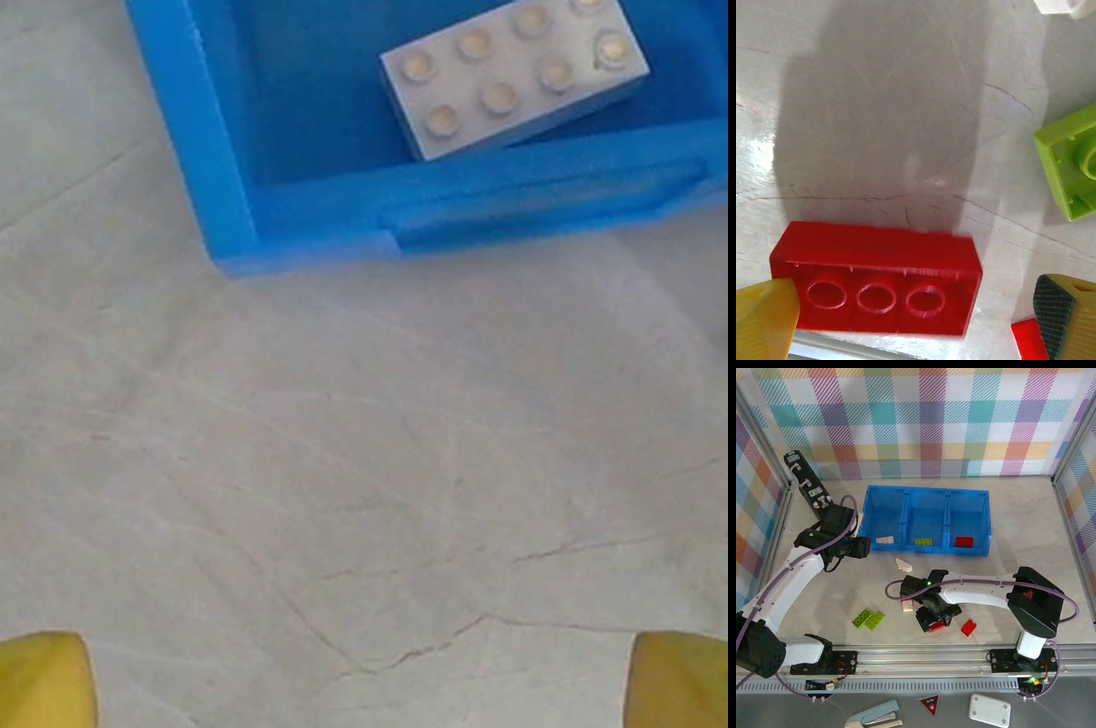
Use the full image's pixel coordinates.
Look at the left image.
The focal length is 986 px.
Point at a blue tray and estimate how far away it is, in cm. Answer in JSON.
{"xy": [566, 188], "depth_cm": 22.1}
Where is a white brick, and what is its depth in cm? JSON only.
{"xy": [521, 64], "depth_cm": 25.6}
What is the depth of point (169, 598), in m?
0.26
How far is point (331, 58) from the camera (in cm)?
27.7
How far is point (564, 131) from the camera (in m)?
0.27
